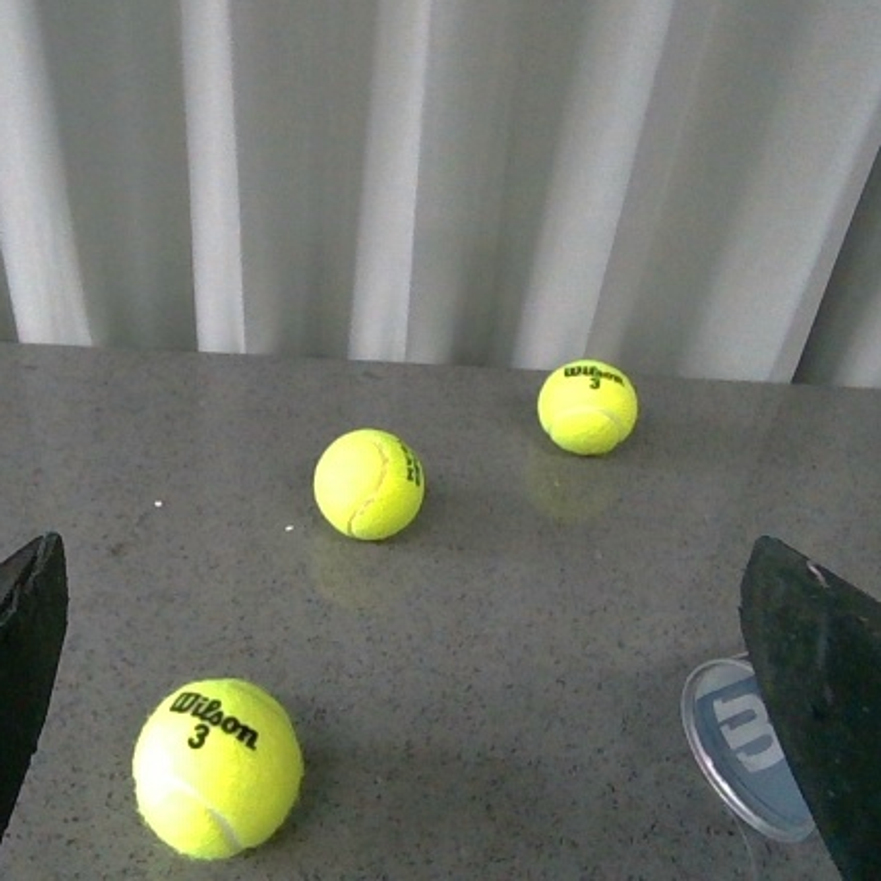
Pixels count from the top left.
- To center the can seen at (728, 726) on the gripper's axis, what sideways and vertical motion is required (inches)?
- Right 7.6 inches, then down 10.9 inches
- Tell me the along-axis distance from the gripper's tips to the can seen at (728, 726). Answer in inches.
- 7.6 inches
